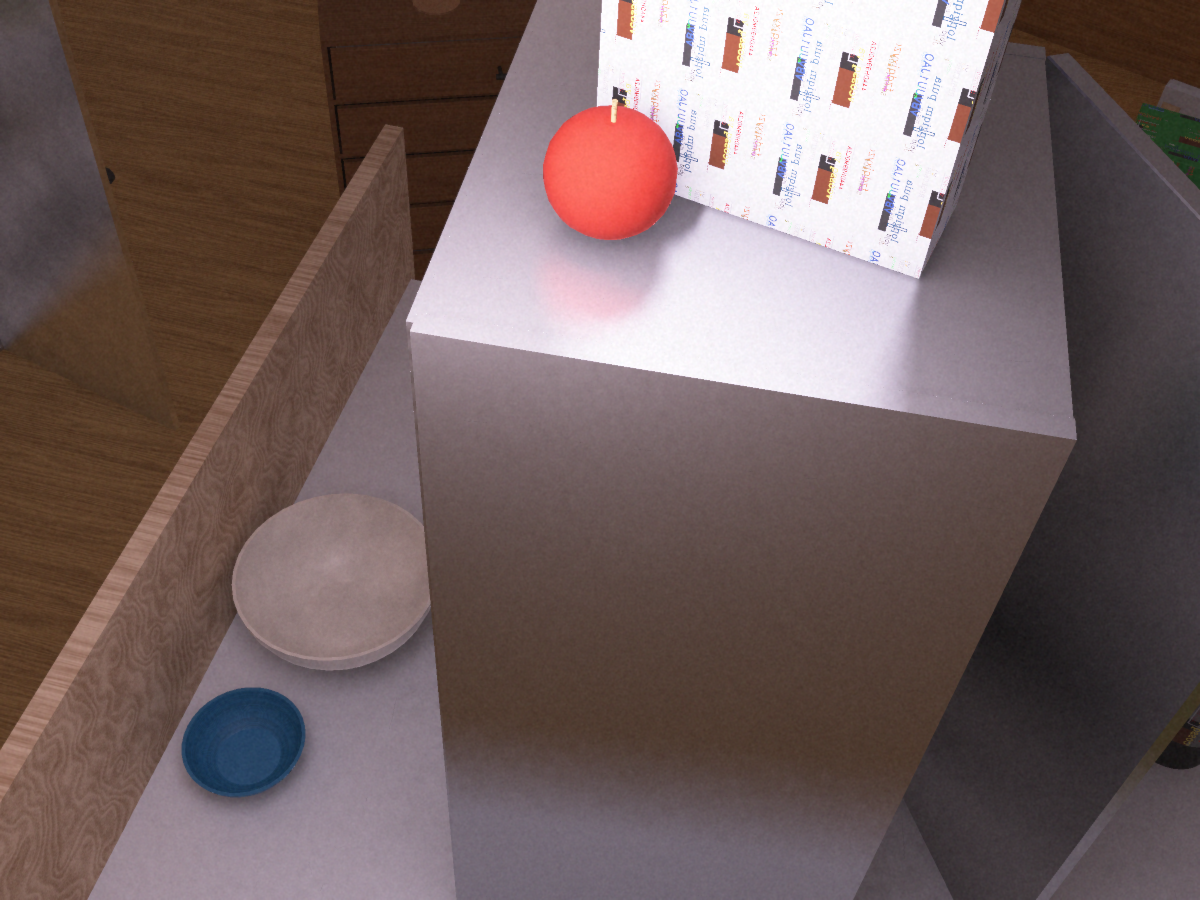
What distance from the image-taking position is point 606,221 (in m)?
0.573

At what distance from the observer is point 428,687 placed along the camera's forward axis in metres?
1.167

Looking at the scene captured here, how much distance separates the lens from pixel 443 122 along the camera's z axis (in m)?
2.512

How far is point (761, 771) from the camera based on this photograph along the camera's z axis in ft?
2.562

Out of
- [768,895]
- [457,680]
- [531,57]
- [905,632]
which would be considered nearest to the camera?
[905,632]

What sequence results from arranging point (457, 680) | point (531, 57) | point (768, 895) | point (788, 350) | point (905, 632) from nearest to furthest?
1. point (788, 350)
2. point (905, 632)
3. point (531, 57)
4. point (457, 680)
5. point (768, 895)

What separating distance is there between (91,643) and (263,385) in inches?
11.56

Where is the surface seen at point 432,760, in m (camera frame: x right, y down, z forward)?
(-0.143, 0.266, 1.121)

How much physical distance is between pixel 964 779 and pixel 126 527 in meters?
1.808

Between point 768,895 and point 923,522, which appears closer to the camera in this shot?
point 923,522

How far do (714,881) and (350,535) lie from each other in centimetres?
50.7

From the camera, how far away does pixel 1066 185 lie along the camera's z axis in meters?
0.730

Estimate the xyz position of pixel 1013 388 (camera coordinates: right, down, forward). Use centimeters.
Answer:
(17.4, -2.6, 55.2)

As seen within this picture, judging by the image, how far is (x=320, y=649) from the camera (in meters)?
1.181

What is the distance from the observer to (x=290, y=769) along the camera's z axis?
1074 mm

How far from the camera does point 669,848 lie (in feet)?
2.888

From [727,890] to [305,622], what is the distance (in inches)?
19.04

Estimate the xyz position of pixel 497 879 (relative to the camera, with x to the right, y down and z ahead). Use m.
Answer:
(-0.076, 0.318, 0.971)

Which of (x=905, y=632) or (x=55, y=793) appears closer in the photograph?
(x=905, y=632)

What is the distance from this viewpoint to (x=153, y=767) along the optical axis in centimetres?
109.9

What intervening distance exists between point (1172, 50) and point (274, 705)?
3.208 metres

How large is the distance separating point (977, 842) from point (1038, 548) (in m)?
0.288

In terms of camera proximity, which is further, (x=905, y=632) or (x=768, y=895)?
(x=768, y=895)
